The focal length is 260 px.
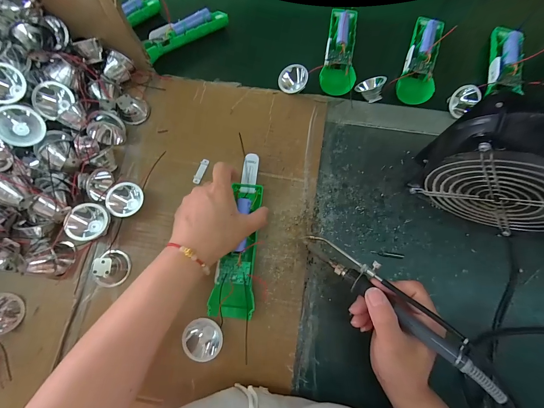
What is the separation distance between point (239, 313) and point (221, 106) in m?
0.281

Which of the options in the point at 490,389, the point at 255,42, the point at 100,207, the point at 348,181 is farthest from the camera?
the point at 255,42

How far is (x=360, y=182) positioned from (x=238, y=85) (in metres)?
0.227

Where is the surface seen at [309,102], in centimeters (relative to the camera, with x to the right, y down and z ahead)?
(5.3, -14.6, 37.0)

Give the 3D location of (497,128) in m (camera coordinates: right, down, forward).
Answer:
(0.193, -0.064, 0.221)

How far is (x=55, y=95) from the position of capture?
309 mm

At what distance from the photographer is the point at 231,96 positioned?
377 millimetres

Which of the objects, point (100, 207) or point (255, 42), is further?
point (255, 42)

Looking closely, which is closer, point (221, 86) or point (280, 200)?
point (280, 200)

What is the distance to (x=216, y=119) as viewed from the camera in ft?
1.223

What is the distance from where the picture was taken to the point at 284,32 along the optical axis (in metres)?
0.794

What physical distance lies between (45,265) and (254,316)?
0.795 ft

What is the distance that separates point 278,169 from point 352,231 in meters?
0.129

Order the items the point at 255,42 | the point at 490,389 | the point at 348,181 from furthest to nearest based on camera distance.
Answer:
1. the point at 255,42
2. the point at 348,181
3. the point at 490,389

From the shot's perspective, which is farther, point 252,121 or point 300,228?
point 252,121

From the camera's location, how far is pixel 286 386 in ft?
0.953

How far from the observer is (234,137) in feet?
1.201

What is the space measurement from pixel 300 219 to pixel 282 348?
154mm

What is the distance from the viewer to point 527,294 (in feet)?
1.010

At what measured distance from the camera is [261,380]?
0.965 ft

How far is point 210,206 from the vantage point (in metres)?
0.265

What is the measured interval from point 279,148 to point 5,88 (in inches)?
12.45

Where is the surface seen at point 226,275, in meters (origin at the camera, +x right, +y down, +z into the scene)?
(-0.053, 0.083, 0.298)
